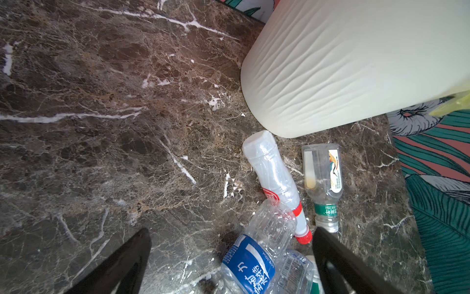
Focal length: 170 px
Query: on the wrist cam picture how far up or down is the blue-label bottle near (254, 254) from where the fingers aim
(in centimetres) Answer in a sentence.
Result: Aligning the fingers with the blue-label bottle near (254, 254), as seen in the wrist camera, takes a vertical move of 13.1 centimeters down.
Query: Side of the blue-label bottle near (254, 254) with respect to the end effector: left or right? Answer in a sentence.
Result: The blue-label bottle near (254, 254) is positioned to the gripper's right.
Query: How far does the hand have to reach forward to get level with the blue-label bottle near (254, 254)? (in centimetres) Answer in a sentence.
Result: Counting only the direction the gripper points, the blue-label bottle near (254, 254) is ahead of the jaw tips by 6.7 centimeters.
